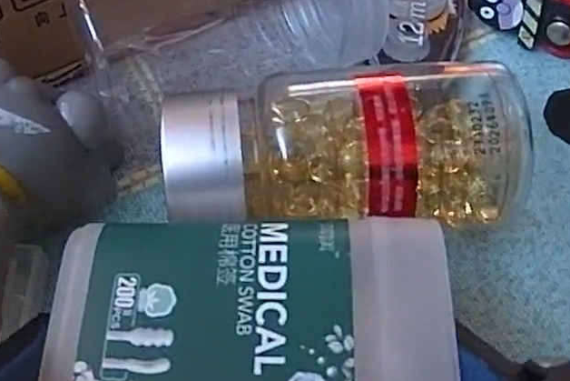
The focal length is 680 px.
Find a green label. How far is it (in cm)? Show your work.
Pixel: (212, 360)
Edges: (75, 365), (355, 365)
Apparent span = 355 − 75 = 280 px
Real span ≈ 5.4 cm
Depth = focal length × real span ÷ apparent span = 680 × 5.4 ÷ 280 = 13.1 cm
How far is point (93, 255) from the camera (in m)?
0.14
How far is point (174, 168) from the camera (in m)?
0.16
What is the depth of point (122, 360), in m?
0.13
